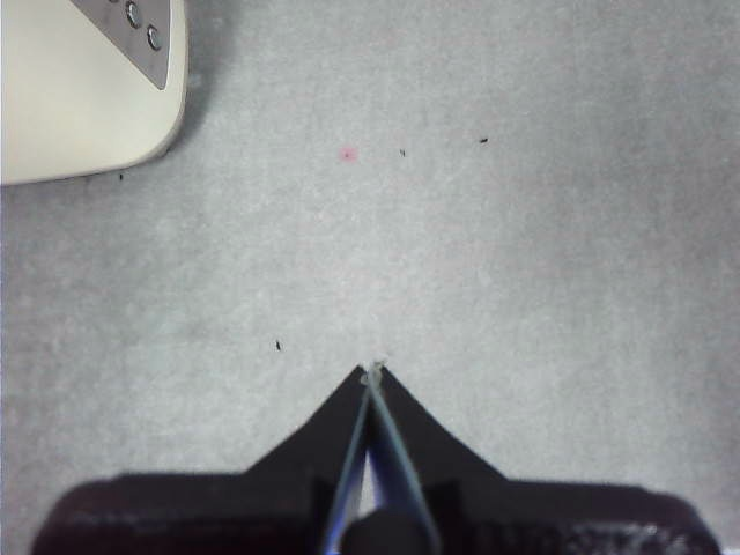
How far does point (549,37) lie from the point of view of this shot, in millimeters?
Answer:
It's 342 mm away.
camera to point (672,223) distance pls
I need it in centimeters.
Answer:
Point (672,223) sits about 31.1 cm away.
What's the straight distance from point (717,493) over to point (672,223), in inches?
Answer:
6.0 in or so.
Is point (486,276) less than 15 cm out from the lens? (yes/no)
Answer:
no
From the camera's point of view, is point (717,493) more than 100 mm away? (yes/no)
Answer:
yes
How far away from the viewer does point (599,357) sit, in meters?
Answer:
Its depth is about 0.303 m.
